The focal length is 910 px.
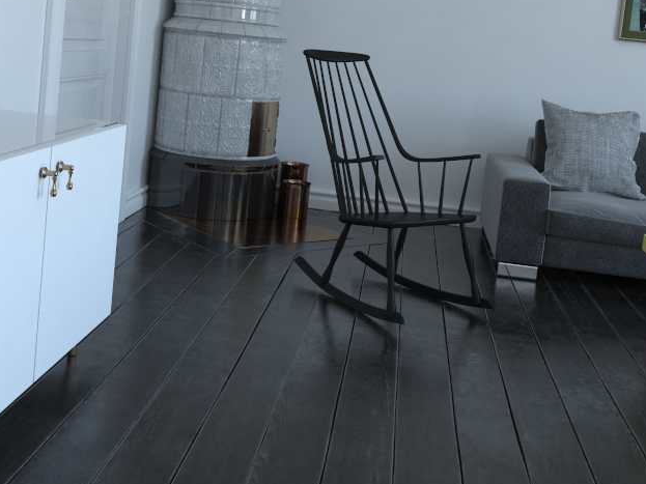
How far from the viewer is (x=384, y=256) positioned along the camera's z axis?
183 inches

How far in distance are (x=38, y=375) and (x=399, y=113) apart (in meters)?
3.47

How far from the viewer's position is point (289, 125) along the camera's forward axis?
18.3 ft

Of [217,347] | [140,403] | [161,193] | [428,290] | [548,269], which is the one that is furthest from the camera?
[161,193]

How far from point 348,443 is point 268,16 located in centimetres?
303

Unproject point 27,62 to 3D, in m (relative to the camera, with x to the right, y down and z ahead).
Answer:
(-1.11, -0.67, 3.35)

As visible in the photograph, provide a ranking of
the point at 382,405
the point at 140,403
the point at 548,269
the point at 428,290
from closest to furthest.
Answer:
the point at 140,403
the point at 382,405
the point at 428,290
the point at 548,269

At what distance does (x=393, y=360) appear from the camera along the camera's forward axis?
320 cm

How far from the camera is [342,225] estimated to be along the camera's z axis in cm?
526

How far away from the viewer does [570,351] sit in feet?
11.5

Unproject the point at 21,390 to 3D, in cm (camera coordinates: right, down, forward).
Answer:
(-74, 36, 232)

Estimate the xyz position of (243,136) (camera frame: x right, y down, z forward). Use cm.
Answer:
(-44, -58, 499)

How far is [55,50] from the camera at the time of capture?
11.6 ft

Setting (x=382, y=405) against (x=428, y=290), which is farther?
(x=428, y=290)

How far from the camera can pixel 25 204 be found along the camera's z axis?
2153 millimetres

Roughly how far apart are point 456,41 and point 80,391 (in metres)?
3.47

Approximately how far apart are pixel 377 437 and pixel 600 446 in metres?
0.65

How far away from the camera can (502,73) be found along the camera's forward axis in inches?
212

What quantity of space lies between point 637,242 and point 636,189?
19.7 inches

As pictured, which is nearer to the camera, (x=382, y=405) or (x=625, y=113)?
(x=382, y=405)

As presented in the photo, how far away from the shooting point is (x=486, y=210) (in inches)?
198

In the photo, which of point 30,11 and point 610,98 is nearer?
point 30,11

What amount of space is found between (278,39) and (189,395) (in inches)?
109
